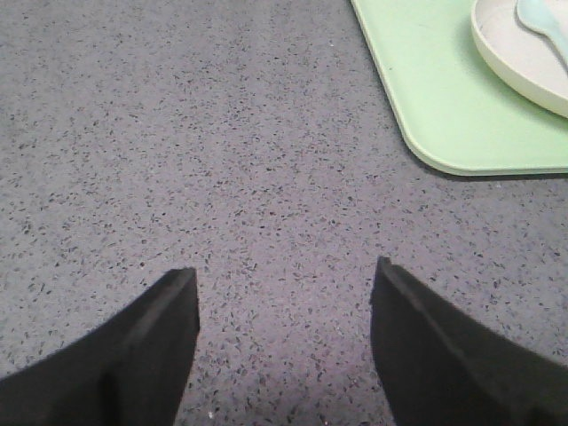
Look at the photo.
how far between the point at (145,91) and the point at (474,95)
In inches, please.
Roughly 9.5 in in a straight line.
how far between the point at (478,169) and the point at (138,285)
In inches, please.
Roughly 8.1 in in a straight line.
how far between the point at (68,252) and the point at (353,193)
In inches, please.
Roughly 6.3 in in a straight line.
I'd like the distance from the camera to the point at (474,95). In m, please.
That's 0.329 m.
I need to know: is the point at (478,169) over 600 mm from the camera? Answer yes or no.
no
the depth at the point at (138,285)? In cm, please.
Looks like 21.5 cm.
